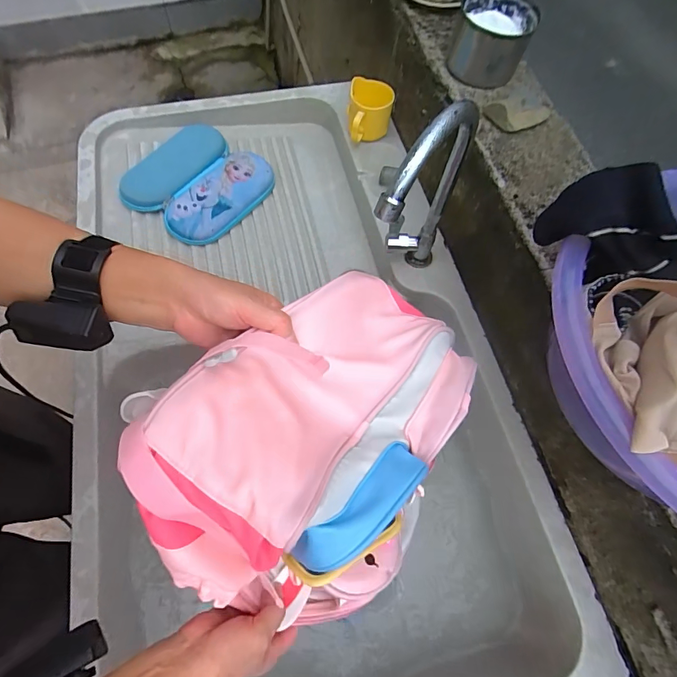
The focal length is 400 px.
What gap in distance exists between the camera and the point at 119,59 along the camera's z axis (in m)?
1.722

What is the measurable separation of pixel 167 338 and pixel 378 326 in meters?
0.324

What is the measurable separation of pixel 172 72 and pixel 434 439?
6.900 ft

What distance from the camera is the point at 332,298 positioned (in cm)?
37.7

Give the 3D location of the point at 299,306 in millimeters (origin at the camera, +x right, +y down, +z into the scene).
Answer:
(-35, -29, 356)

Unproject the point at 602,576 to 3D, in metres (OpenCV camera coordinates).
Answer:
(0.292, 0.263, 0.457)

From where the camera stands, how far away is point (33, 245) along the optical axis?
29.9 cm

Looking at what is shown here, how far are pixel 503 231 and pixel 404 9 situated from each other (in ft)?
1.409

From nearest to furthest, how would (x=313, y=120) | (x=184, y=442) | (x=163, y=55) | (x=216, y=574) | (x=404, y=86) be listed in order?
(x=184, y=442) → (x=216, y=574) → (x=404, y=86) → (x=313, y=120) → (x=163, y=55)

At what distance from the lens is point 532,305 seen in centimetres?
49.8

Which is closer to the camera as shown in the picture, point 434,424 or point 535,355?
point 434,424

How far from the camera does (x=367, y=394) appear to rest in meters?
0.365

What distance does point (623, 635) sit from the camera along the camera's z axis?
1.448 feet

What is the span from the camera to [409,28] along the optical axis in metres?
0.631

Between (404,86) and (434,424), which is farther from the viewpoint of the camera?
(404,86)

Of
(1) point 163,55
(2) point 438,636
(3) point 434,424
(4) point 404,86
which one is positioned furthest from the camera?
(1) point 163,55

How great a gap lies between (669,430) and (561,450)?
0.236 meters

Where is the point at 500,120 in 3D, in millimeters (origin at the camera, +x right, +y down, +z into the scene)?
(213, -289, 533)

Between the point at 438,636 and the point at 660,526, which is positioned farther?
the point at 438,636

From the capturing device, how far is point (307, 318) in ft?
1.166

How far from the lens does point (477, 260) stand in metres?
0.594

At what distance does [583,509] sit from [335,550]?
1.122ft

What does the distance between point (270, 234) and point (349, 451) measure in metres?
0.484
